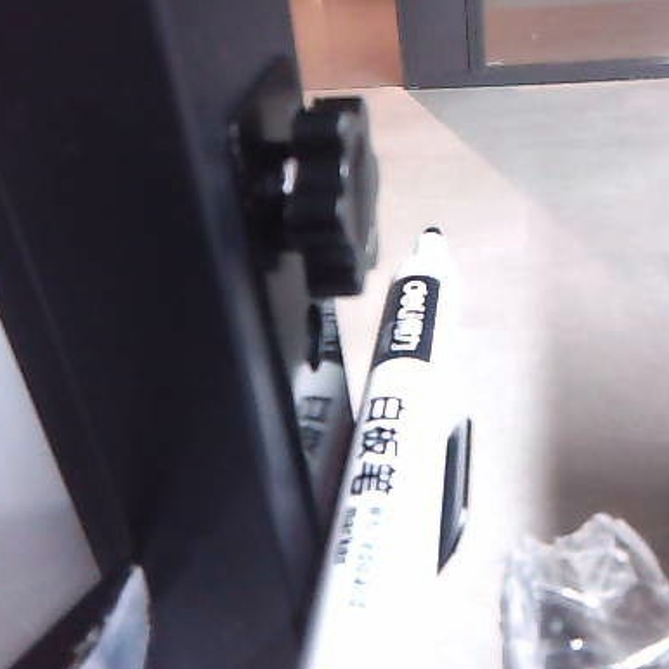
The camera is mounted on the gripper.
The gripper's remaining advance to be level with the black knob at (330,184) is 0.5 inches.
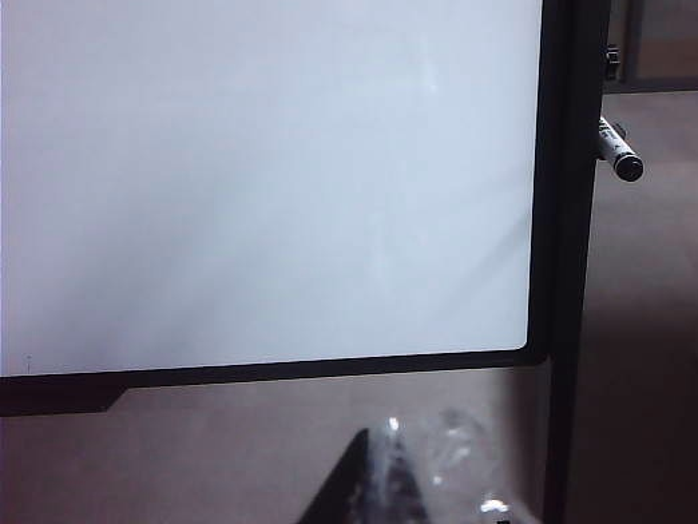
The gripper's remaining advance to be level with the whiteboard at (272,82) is 11.4 inches.
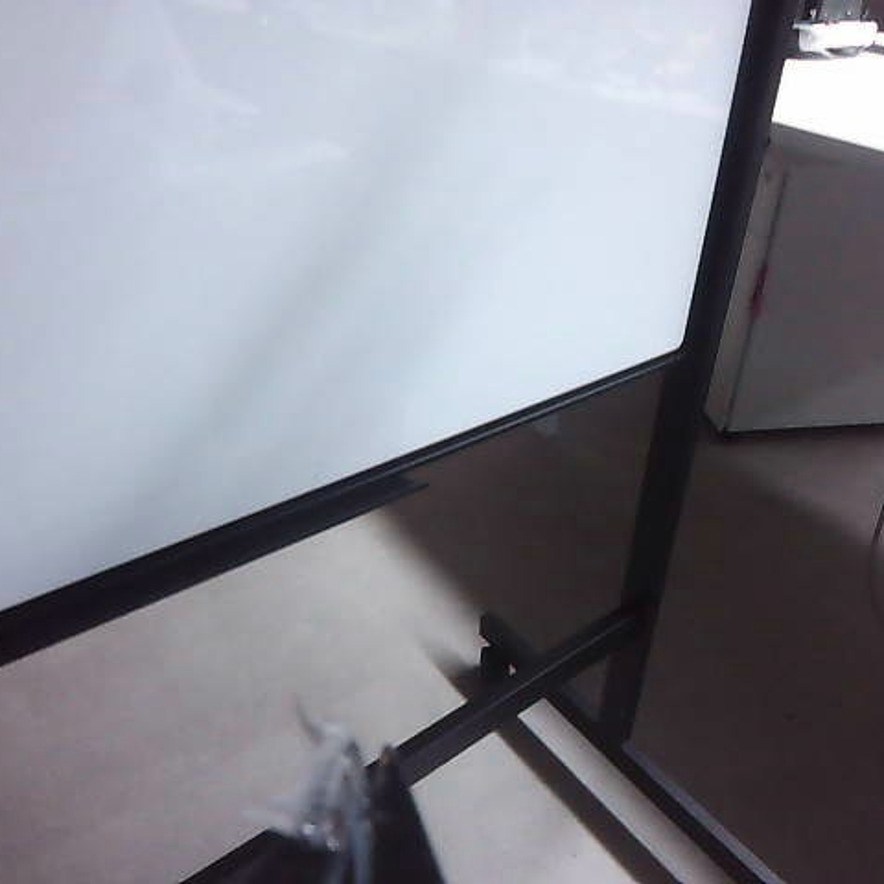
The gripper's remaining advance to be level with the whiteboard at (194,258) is 14.1 inches.
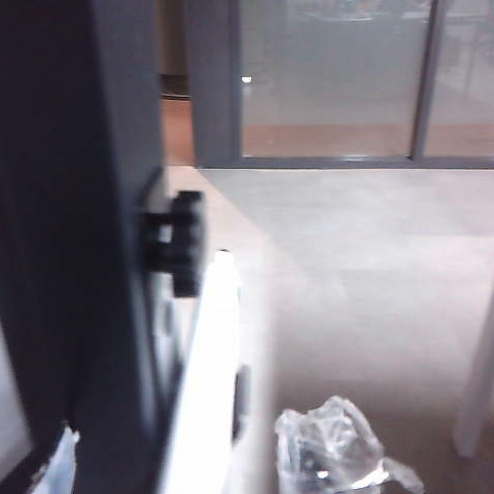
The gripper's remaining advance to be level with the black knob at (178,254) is 0.6 inches.
